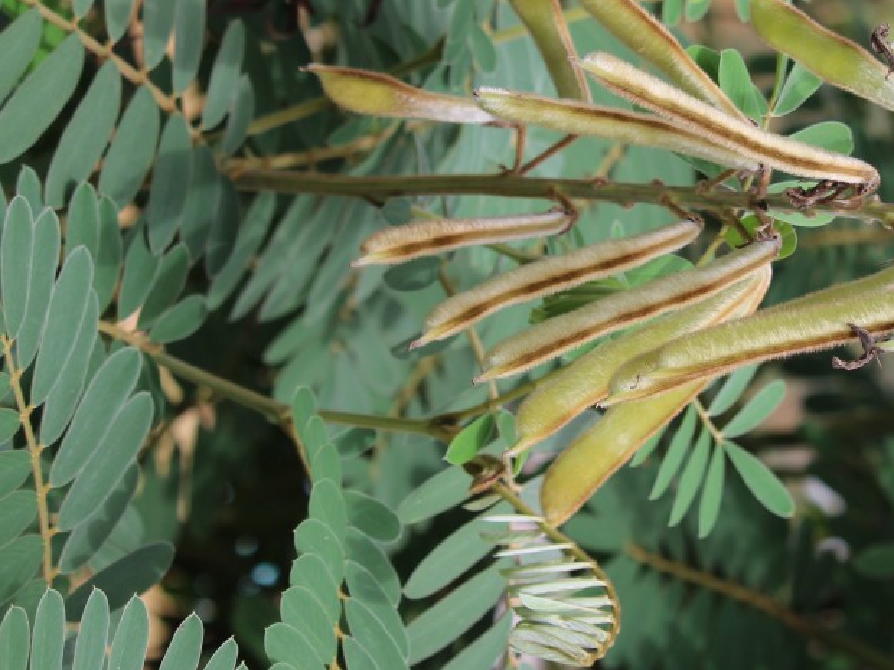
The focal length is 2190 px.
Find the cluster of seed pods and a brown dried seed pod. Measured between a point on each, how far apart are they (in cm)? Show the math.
Cluster of seed pods: at (720, 134), depth ≈ 33.6 cm
Brown dried seed pod: at (625, 311), depth ≈ 34.3 cm
Difference in the image plane ≈ 3.1 cm
Depth difference = 34.3 - 33.6 = 0.7 cm
Distance = √(difference in the image plane² + depth difference²) = √(3.1² + 0.7²) = 3.2 cm
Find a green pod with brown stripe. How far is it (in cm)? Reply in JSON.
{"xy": [838, 320], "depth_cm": 33.0}
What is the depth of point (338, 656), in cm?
39.1
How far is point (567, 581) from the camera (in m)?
0.391
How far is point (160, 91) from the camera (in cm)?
42.7
